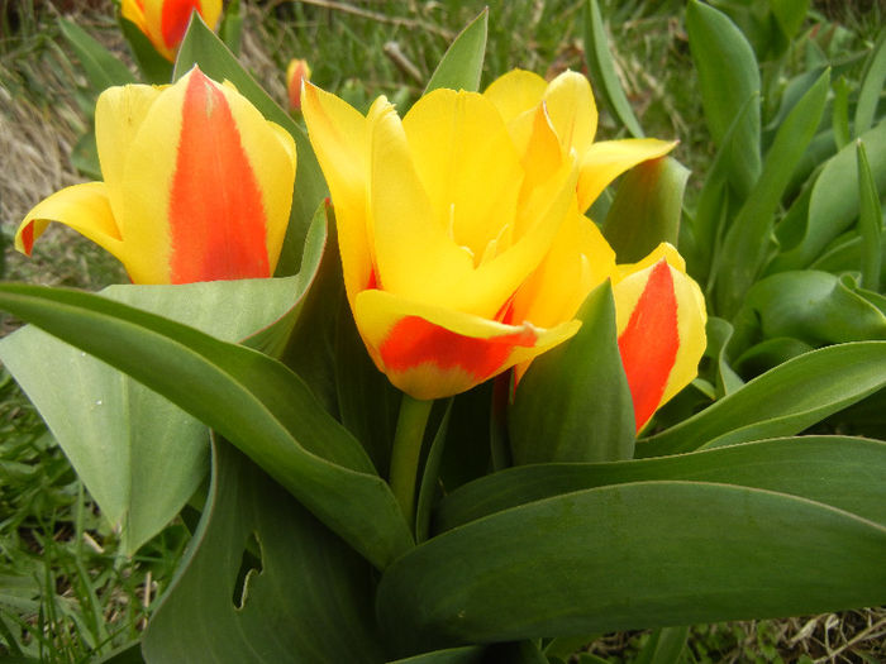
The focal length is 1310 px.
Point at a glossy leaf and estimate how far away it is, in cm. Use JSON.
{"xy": [630, 565], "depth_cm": 31.8}
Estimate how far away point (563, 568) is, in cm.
32.7
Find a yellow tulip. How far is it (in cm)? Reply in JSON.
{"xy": [180, 184], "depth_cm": 32.7}
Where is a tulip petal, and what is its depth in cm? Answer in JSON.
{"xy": [443, 344], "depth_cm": 31.5}
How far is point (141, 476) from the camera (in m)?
0.306
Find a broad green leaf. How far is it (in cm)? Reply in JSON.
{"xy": [268, 108], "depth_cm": 38.8}
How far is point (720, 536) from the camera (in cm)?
30.5
